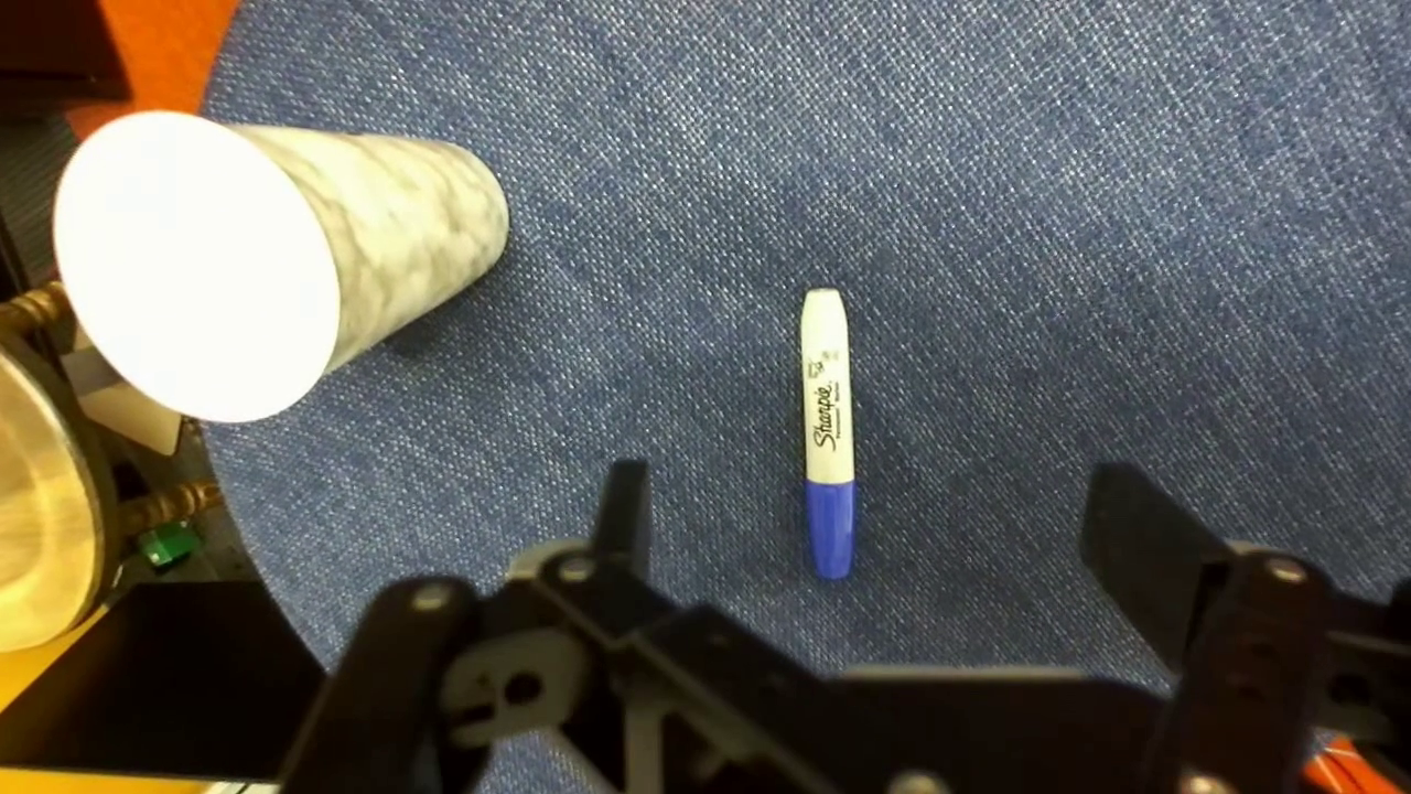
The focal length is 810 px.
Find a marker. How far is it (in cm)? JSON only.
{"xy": [830, 486], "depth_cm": 36.4}
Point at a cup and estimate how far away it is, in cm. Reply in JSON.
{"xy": [261, 244], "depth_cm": 22.9}
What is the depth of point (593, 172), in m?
0.351
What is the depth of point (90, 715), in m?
1.176
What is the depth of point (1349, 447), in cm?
33.0
